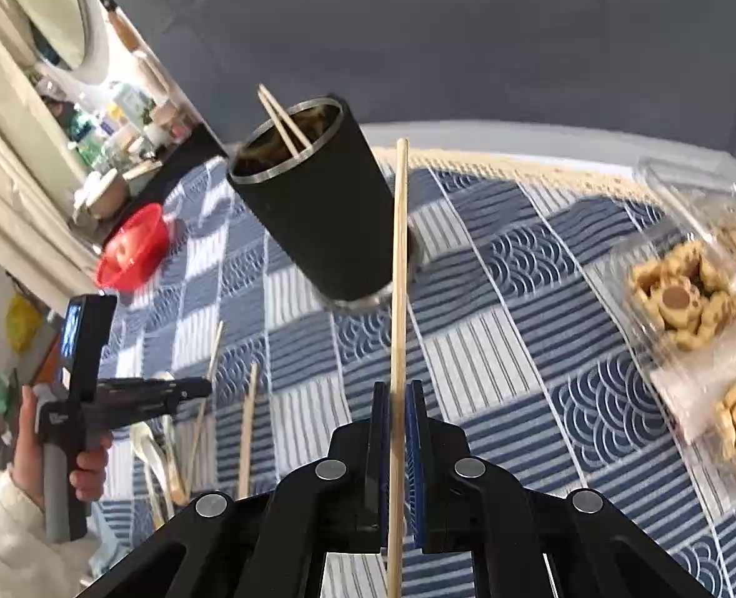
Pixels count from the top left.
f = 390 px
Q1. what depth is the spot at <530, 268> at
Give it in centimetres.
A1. About 30.5 cm.

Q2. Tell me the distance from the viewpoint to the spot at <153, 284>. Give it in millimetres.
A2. About 555 mm.

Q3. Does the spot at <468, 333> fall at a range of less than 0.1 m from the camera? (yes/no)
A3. No.

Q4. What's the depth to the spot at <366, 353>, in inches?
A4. About 12.9 in.

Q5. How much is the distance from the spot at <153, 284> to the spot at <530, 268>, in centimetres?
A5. About 54.7 cm.

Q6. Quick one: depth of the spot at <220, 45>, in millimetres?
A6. About 504 mm.

